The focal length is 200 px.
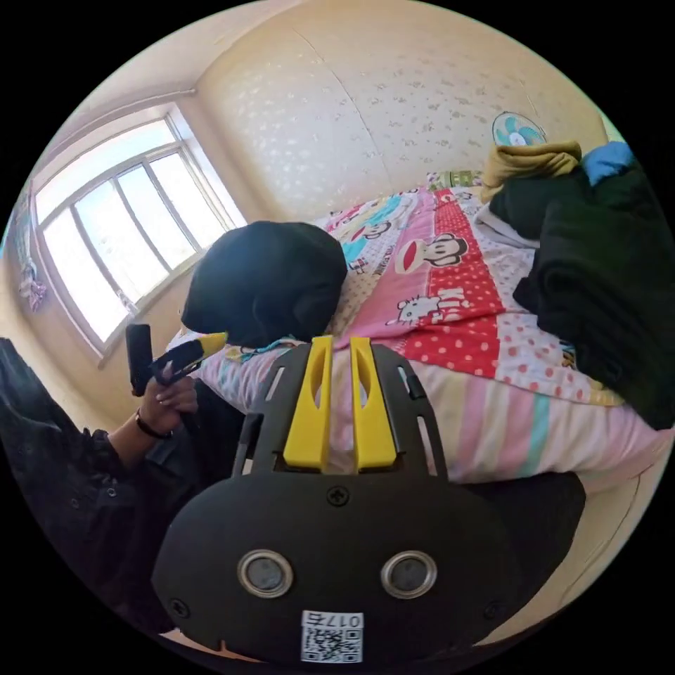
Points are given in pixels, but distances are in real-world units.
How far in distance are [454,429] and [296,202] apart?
2.141m

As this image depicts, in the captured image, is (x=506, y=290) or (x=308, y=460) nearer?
(x=308, y=460)

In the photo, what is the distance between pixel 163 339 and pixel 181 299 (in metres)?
0.360

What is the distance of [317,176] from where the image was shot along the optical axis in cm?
134.8

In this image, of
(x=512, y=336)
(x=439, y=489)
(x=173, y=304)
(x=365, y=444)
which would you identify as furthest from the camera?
(x=173, y=304)

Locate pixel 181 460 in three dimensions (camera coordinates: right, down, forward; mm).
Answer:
(-330, 245, 292)

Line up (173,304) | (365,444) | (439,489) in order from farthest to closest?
(173,304), (365,444), (439,489)

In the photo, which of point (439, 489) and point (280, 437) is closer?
point (439, 489)

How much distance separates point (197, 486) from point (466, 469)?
462 mm

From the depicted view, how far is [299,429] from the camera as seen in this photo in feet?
0.222

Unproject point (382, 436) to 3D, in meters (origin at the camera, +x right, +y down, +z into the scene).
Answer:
(0.017, 0.034, 0.065)

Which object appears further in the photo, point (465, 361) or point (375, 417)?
point (465, 361)

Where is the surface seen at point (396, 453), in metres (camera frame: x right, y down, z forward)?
(0.020, 0.038, 0.060)

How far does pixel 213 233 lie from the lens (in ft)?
5.222

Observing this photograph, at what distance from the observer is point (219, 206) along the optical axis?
1.537 metres

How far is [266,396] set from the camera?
0.080 metres

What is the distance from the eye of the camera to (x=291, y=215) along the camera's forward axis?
1.750 metres

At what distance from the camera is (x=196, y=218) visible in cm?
140.7

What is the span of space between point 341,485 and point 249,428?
41 millimetres

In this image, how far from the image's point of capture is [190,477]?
27.9cm

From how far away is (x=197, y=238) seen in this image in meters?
1.458

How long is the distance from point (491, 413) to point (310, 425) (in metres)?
0.167

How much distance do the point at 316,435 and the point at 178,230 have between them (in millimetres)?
2199
